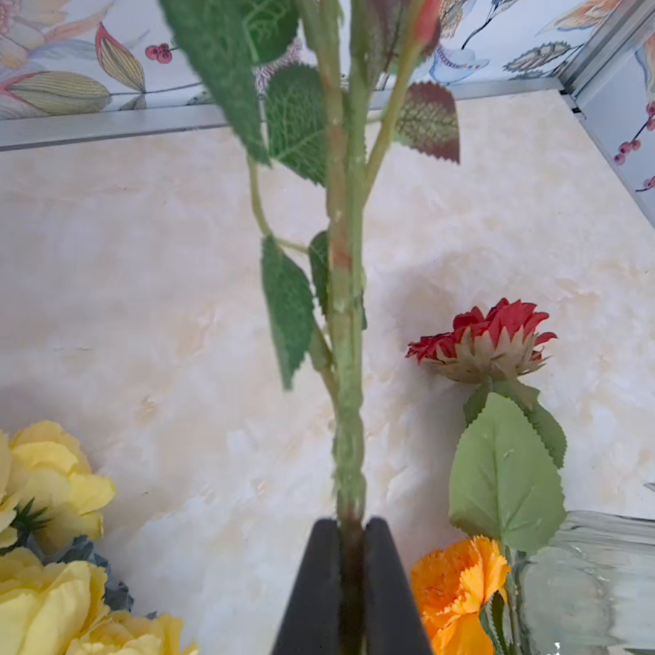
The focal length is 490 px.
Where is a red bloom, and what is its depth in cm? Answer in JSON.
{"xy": [486, 348], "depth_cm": 30.7}
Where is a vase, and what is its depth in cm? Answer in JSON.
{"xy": [650, 600], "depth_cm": 23.5}
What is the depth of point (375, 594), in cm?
7.4
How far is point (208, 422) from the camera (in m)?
0.289
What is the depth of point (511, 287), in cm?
42.4
